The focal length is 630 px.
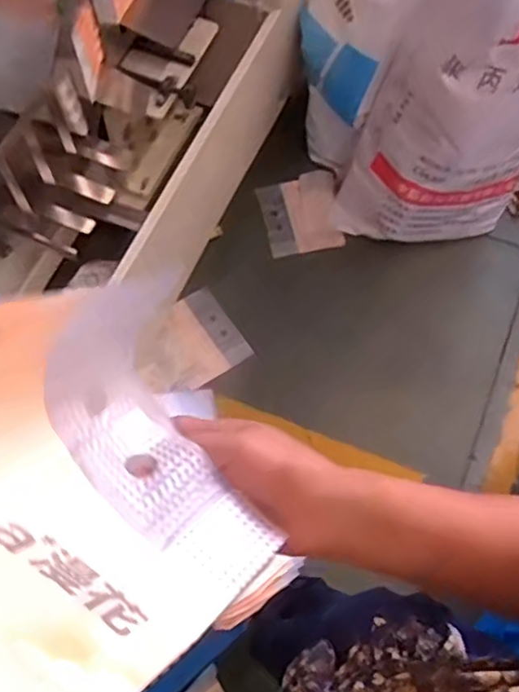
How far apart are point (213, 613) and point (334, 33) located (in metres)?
1.448

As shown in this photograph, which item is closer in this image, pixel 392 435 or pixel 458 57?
pixel 458 57

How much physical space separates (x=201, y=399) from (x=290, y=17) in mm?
1103

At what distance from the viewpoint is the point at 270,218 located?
1.696 m

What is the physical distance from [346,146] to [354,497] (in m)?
1.474

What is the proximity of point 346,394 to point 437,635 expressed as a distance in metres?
1.263

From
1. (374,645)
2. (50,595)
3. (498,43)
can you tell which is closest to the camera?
(50,595)

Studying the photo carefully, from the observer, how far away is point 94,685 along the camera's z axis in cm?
21.3

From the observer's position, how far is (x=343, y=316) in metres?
1.679

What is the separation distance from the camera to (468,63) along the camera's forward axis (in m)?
1.294

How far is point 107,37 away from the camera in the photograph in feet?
3.994

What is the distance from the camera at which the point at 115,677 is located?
221 mm

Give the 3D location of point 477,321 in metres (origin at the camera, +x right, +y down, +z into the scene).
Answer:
(0.564, -0.056, 1.665)

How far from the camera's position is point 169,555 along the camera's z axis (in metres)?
0.318

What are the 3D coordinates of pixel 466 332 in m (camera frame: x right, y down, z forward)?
(0.540, -0.026, 1.669)

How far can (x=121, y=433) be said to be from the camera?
1.236 ft

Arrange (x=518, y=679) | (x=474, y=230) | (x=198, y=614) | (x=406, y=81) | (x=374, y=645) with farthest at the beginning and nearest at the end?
(x=474, y=230), (x=406, y=81), (x=374, y=645), (x=518, y=679), (x=198, y=614)

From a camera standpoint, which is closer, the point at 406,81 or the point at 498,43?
the point at 498,43

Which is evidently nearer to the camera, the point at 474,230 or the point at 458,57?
the point at 458,57

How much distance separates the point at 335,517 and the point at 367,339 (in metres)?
1.347

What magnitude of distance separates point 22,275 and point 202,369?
46.3 cm

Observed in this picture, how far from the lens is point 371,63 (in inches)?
57.47

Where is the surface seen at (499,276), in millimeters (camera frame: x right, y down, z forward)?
(618, -170, 1671)
